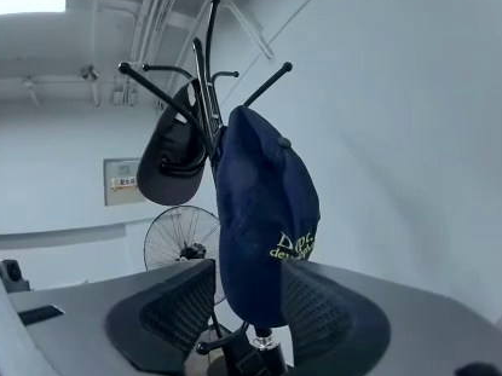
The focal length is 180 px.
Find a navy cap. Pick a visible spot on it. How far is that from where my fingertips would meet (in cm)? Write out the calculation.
Where the fingertips would meet: at (230, 253), depth ≈ 10.7 cm
Navy cap: at (265, 189), depth ≈ 17.1 cm
Ahead = object depth − fingertip depth = 17.1 − 10.7 = 6.4 cm
Right of the fingertips ≈ 3.0 cm
Down from the fingertips ≈ -3.2 cm
Total distance = √(ahead² + right² + down²) = √(6.4² + 3.0² + (-3.2)²) = 7.8 cm
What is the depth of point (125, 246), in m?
1.842
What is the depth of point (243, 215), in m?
0.169
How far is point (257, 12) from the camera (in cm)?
108.9
